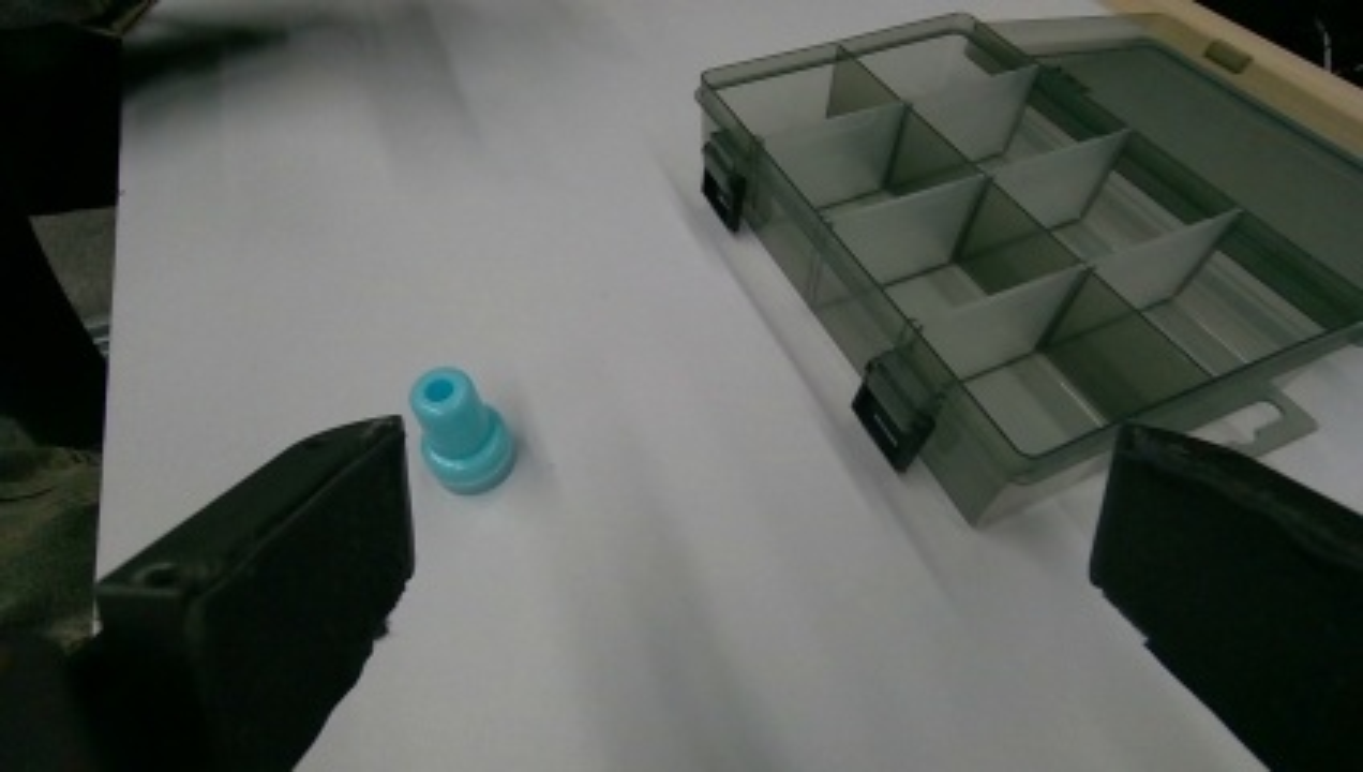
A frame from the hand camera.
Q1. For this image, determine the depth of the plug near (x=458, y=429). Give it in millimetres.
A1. 194 millimetres

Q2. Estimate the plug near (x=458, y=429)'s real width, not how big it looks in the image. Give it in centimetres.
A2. 2.5 centimetres

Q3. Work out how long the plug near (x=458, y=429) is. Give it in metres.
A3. 0.040 metres

